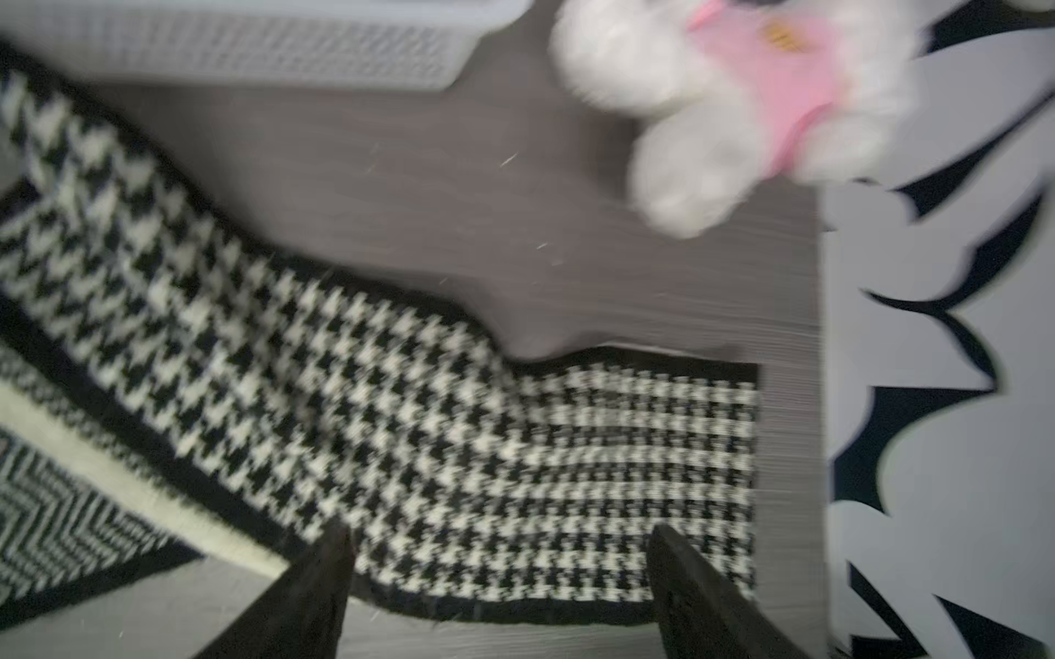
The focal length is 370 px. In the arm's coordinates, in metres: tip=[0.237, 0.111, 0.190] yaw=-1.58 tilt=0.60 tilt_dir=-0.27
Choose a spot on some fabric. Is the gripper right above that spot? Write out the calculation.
Fabric: at (283, 394)
Going straight down, the gripper lands at: (475, 436)
Gap right in the image ≈ -0.124 m
Gap up in the image ≈ 0.028 m
Image right, in the arm's axes = (cos(yaw), sin(yaw)) = (cos(-1.58), sin(-1.58)) = (-0.009, -1.000)
Image up, in the arm's axes = (-sin(yaw), cos(yaw)) = (1.000, -0.009)
Move = gap right × image right + gap up × image up = -0.124 × (-0.009, -1.000) + 0.028 × (1.000, -0.009) = (0.029, 0.124) m
Goal = tip + move = (0.237, 0.111) + (0.029, 0.124) = (0.266, 0.235) m
Distance to move = √(0.029² + 0.124²) = 0.127 m
Lined up (within 0.02 m)? 0.127 ≥ 0.02, so no
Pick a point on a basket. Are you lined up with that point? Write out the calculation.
Basket: at (382, 44)
Going straight down, the gripper lands at: (475, 436)
Gap right in the image ≈ -0.063 m
Gap up in the image ≈ 0.222 m
Image right, in the arm's axes = (cos(yaw), sin(yaw)) = (cos(-1.58), sin(-1.58)) = (-0.009, -1.000)
Image up, in the arm's axes = (-sin(yaw), cos(yaw)) = (1.000, -0.009)
Move = gap right × image right + gap up × image up = -0.063 × (-0.009, -1.000) + 0.222 × (1.000, -0.009) = (0.223, 0.061) m
Goal = tip + move = (0.237, 0.111) + (0.223, 0.061) = (0.460, 0.172) m
Distance to move = √(0.223² + 0.061²) = 0.231 m
Lined up (within 0.02 m)? 0.231 ≥ 0.02, so no
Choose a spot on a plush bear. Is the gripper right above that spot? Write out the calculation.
Plush bear: at (771, 90)
Going straight down, the gripper lands at: (475, 436)
Gap right in the image ≈ 0.185 m
Gap up in the image ≈ 0.215 m
Image right, in the arm's axes = (cos(yaw), sin(yaw)) = (cos(-1.58), sin(-1.58)) = (-0.009, -1.000)
Image up, in the arm's axes = (-sin(yaw), cos(yaw)) = (1.000, -0.009)
Move = gap right × image right + gap up × image up = 0.185 × (-0.009, -1.000) + 0.215 × (1.000, -0.009) = (0.213, -0.187) m
Goal = tip + move = (0.237, 0.111) + (0.213, -0.187) = (0.450, -0.076) m
Distance to move = √(0.213² + (-0.187)²) = 0.283 m
Lined up (within 0.02 m)? 0.283 ≥ 0.02, so no
